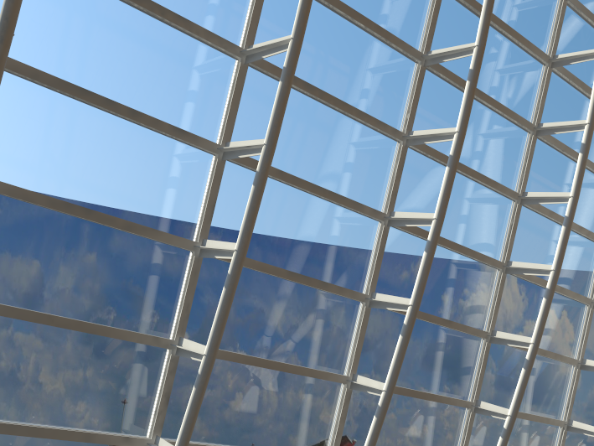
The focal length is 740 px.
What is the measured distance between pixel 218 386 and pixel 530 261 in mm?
6119

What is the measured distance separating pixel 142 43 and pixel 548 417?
9241 mm

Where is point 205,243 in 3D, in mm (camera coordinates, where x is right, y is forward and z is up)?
(-1008, 8193, -230)

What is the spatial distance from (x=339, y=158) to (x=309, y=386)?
2938mm

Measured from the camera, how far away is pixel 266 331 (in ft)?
29.2

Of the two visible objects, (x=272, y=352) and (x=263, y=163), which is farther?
(x=272, y=352)

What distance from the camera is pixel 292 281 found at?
9127 millimetres

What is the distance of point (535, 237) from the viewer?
1219 centimetres

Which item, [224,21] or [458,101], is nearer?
[224,21]

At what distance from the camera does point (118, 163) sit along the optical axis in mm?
7746

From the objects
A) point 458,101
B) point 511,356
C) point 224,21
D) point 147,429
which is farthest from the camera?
point 511,356

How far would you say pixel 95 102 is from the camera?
7520 millimetres

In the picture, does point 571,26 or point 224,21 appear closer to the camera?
point 224,21

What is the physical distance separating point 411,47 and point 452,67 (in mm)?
931

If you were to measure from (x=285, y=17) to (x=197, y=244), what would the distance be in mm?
2907

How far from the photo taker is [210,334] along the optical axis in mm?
7506

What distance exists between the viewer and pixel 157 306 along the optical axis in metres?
8.02

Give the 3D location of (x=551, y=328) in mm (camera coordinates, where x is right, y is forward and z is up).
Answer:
(4374, 12569, -1800)

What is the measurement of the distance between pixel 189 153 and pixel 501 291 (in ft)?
19.0

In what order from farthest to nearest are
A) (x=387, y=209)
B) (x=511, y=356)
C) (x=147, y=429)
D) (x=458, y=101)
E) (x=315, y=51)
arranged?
(x=511, y=356) → (x=458, y=101) → (x=387, y=209) → (x=315, y=51) → (x=147, y=429)

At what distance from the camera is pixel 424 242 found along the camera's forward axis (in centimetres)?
1058

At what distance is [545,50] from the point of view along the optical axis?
12.2 metres

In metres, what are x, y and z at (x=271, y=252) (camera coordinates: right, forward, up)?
(-0.30, 8.95, -0.36)
